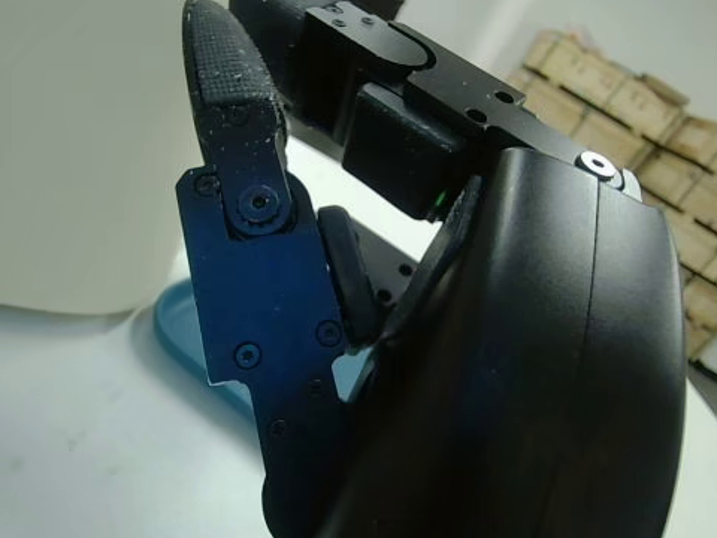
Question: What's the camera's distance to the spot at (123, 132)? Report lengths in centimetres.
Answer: 17.6

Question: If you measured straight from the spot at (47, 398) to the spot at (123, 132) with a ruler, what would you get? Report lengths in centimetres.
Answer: 10.4

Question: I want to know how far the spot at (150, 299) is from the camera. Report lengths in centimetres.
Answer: 22.2

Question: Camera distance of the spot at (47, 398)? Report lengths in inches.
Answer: 6.6

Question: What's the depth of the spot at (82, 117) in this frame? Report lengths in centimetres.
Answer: 16.8

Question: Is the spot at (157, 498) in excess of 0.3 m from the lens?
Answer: no

